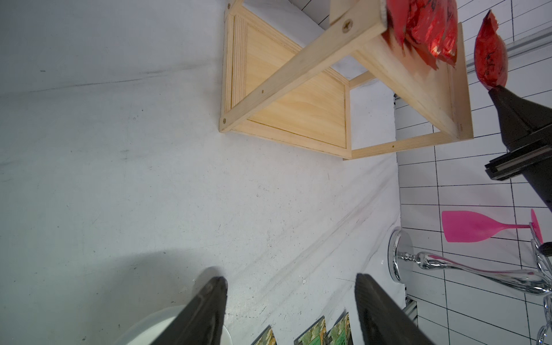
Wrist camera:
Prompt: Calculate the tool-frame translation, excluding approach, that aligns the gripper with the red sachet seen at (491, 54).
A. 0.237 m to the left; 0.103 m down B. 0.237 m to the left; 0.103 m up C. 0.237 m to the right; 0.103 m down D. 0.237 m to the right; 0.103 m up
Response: D

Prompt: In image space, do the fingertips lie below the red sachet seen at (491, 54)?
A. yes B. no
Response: A

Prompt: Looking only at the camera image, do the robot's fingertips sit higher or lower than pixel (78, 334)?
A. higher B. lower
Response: A

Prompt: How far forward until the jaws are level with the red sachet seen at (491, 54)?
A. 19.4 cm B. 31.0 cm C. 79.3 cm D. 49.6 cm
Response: A

